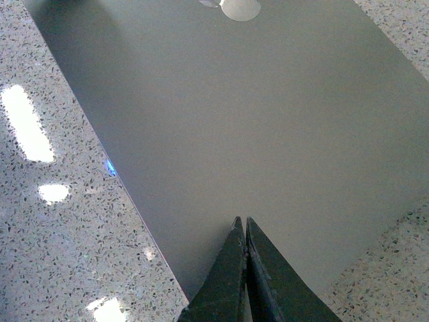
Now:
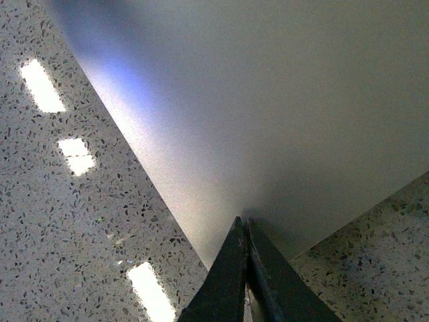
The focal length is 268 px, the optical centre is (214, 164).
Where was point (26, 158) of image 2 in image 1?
[62, 214]
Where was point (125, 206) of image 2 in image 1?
[138, 254]
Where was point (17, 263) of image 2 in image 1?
[47, 297]
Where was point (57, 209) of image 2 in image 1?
[84, 254]
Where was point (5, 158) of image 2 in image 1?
[45, 213]
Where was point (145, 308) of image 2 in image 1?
out of view
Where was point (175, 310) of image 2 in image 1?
out of view
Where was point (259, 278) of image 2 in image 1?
on the gripper
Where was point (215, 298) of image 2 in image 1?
on the gripper
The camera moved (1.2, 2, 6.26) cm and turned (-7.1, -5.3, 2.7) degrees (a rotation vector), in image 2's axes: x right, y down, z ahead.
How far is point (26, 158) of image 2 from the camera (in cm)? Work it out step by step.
Match in image 1: (62, 214)
Lens distortion: small
Corrected for the turn = (62, 214) rotated by (7.1, 5.3, -2.7) degrees = (97, 185)
Parallax in x = 97 - 26 = 71 px
Pixels from centre = 97 - 214 = -117 px
Depth = (focal length · move right - pixels from centre · move ahead) / parallax = (268 · 1.2 - (-117) · 6.26) / 71 = (321.6 - (-732.42)) / 71 = 1054.02 / 71 = 14.8 cm
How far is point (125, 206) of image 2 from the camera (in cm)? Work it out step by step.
Match in image 1: (138, 254)
Lens distortion: small
Corrected for the turn = (138, 254) rotated by (7.1, 5.3, -2.7) degrees = (170, 220)
Parallax in x = 170 - 125 = 45 px
Pixels from centre = 170 - 214 = -44 px
Depth = (focal length · move right - pixels from centre · move ahead) / parallax = (268 · 1.2 - (-44) · 6.26) / 45 = (321.6 - (-275.44)) / 45 = 597.04 / 45 = 13.3 cm
